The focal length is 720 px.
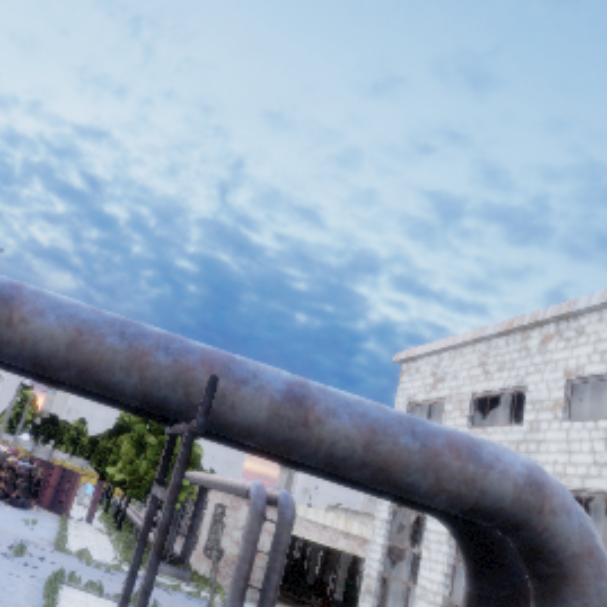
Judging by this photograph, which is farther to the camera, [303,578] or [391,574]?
[303,578]

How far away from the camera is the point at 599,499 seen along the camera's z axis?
61.5 ft

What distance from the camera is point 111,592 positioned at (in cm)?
2990

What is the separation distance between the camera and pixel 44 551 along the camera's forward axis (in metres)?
33.8

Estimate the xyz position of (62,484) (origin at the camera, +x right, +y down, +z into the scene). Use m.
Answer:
(-18.31, 13.13, 54.53)

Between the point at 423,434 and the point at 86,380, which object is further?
the point at 423,434

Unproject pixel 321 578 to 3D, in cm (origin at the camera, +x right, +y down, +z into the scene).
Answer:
(55, 2103, 6318)

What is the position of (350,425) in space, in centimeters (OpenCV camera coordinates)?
(27, 81, 551)

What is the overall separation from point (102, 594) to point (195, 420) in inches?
1011

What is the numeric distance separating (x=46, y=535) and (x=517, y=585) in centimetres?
3782

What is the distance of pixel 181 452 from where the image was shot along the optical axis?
210 inches

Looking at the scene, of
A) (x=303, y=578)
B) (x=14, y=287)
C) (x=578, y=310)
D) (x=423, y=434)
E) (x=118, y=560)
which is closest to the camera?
(x=14, y=287)

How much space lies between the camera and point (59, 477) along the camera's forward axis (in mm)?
54824

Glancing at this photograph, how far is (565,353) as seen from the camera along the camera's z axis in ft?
65.1

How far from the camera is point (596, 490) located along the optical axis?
1758 cm

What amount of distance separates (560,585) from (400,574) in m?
22.4

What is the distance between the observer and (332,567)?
203 ft

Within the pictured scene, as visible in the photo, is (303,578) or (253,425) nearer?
(253,425)

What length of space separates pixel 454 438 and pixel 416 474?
418 mm

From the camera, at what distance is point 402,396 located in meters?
28.5

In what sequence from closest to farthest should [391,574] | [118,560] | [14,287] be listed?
[14,287], [391,574], [118,560]

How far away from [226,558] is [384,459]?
135 feet

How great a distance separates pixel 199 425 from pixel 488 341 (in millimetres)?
19469
